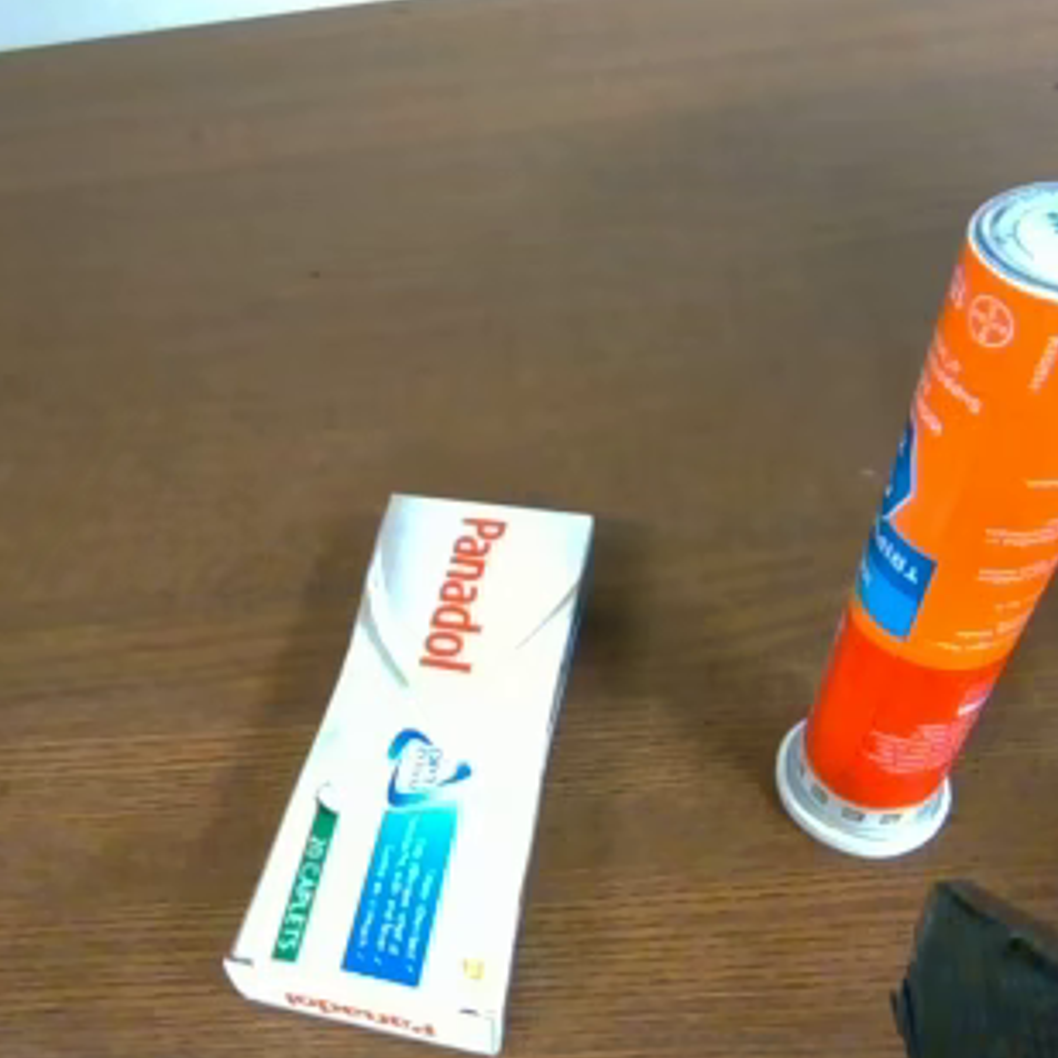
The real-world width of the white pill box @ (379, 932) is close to 0.046 meters.
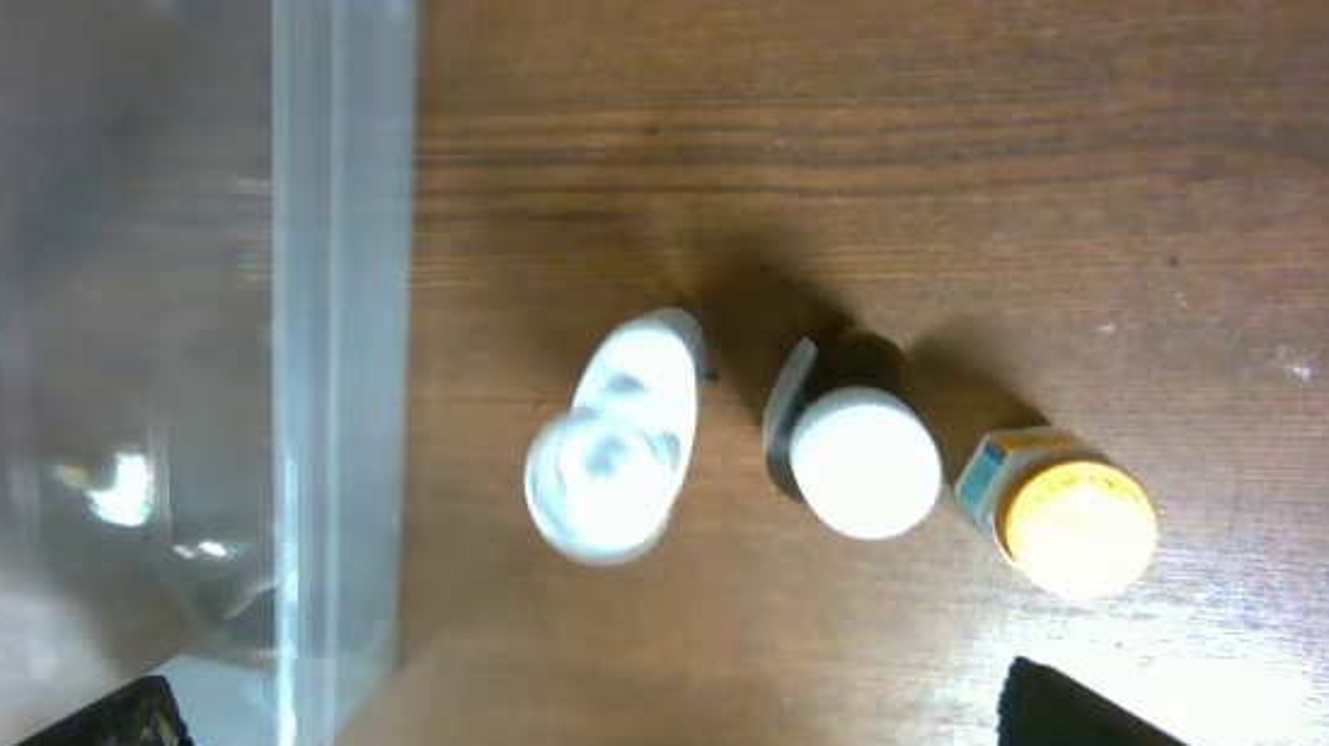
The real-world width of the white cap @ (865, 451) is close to 0.035 meters.
